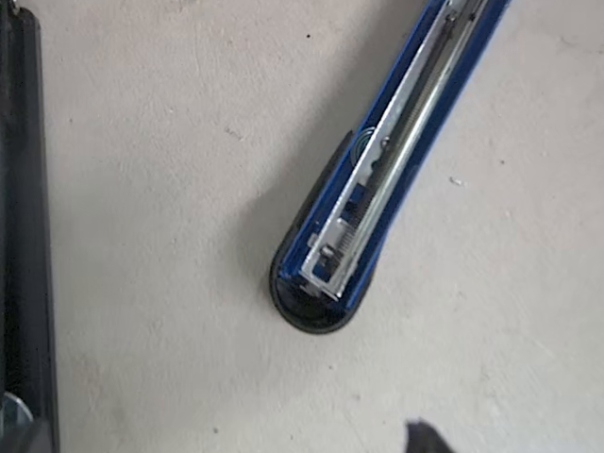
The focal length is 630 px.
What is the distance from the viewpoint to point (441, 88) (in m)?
0.228

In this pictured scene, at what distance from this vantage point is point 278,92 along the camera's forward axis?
22.8cm

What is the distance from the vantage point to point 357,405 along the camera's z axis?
0.709 ft

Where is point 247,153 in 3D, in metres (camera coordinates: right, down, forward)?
(-0.020, -0.025, 0.222)

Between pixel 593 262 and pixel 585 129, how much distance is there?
4.5 centimetres

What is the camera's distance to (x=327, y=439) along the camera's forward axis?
213 mm

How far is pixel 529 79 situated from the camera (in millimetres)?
246

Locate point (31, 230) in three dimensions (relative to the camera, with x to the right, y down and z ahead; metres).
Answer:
(-0.086, 0.001, 0.196)

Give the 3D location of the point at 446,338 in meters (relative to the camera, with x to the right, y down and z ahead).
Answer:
(0.045, 0.032, 0.225)

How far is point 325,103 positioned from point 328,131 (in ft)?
0.033

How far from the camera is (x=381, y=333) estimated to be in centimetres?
22.1

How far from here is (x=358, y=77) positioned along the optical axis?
23.4cm

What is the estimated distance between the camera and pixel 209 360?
210 millimetres

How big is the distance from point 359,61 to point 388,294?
7.9 centimetres

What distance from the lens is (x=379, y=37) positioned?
238 mm

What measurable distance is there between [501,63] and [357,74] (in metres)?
0.056

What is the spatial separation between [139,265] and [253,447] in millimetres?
63

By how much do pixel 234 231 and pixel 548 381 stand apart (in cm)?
11.1
